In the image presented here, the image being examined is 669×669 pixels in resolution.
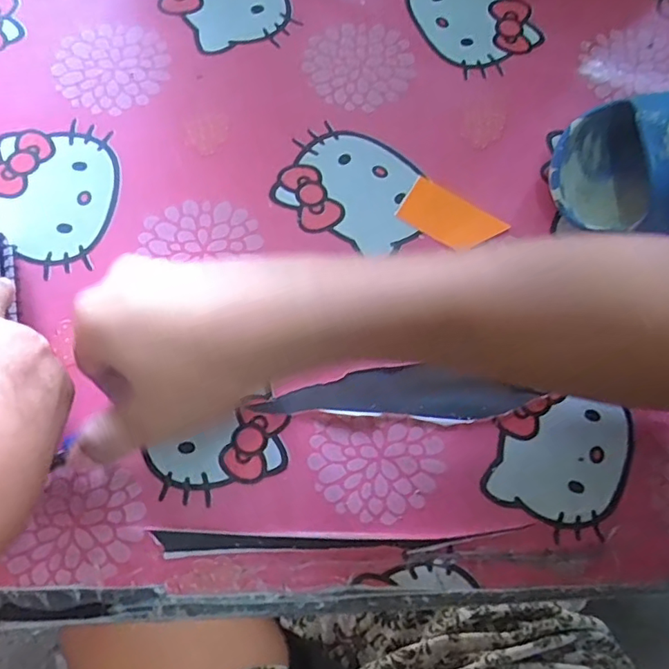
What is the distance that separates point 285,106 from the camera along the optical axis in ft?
1.079

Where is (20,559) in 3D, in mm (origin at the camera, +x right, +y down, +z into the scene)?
(-147, 105, 258)

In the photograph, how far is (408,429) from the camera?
284 millimetres

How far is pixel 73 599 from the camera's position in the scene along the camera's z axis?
25.5 centimetres

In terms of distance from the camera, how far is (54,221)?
1.000 feet

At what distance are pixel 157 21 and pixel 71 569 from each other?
31.3cm

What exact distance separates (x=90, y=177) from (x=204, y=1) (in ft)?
0.450

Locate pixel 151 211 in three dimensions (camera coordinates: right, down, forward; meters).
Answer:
(-0.102, -0.069, 0.309)

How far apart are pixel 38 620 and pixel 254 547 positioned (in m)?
0.103

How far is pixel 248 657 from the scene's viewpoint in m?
0.423

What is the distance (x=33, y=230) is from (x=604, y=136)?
324 millimetres

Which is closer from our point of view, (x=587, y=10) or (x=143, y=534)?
(x=143, y=534)

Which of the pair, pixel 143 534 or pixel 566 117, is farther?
pixel 566 117

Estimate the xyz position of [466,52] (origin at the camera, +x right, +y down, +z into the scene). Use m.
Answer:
(0.082, -0.175, 0.344)

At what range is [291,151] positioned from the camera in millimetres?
322

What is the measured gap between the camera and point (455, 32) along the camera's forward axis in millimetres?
348

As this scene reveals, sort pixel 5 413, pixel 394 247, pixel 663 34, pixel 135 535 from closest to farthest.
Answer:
pixel 5 413 → pixel 135 535 → pixel 394 247 → pixel 663 34

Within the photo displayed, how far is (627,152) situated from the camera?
30.2cm

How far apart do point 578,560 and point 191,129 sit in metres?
0.310

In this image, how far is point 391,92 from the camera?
1.100ft

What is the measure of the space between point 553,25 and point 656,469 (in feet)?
0.907

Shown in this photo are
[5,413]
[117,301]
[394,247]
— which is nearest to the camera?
[5,413]

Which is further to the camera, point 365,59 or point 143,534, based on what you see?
point 365,59
